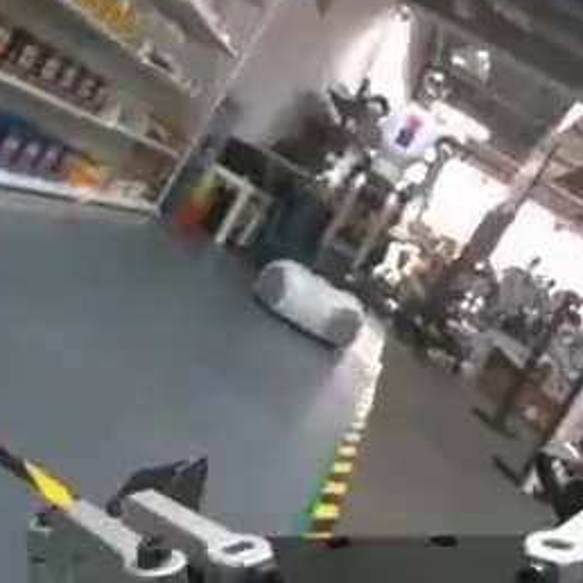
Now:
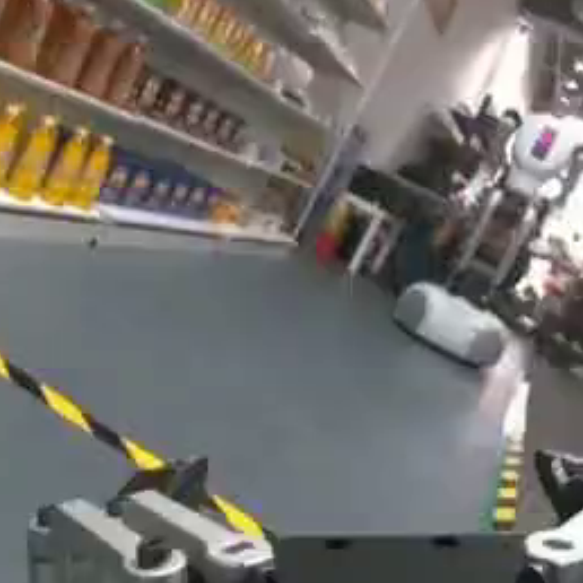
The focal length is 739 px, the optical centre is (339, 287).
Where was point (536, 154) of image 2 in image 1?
[400, 142]
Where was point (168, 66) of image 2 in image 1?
[21, 16]
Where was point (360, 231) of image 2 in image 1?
[227, 204]
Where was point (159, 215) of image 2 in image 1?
[6, 173]
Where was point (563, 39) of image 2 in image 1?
[443, 31]
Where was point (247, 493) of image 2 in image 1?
[66, 465]
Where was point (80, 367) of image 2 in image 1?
out of view
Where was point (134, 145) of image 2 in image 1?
out of view
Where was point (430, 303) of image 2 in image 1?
[289, 282]
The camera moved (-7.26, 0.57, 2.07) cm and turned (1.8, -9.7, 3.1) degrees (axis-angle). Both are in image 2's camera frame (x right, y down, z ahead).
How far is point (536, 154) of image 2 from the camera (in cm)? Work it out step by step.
Same point in image 1: (400, 142)
Lens distortion: small
With the camera's turn undone = (400, 142) rotated by (-1.8, 9.7, -3.1) degrees = (521, 156)
Shift in x = 521 − 536 = -15 px
Pixels from centre = 521 − 339 = 182 px
Depth = (focal length × move right − pixels from centre × move ahead) ÷ shift = (739 × (-7.26) − 182 × 2.07) ÷ (-15) = (-5365.14 − 376.74) ÷ (-15) = -5741.88 ÷ (-15) = 382.8 cm
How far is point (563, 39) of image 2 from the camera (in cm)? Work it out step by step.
Same point in image 1: (443, 31)
Lens distortion: small
With the camera's turn undone = (443, 31) rotated by (-1.8, 9.7, -3.1) degrees = (559, 39)
Shift in x = 559 − 563 = -4 px, too small to triangulate
Depth by eye ≈ 717.7 cm
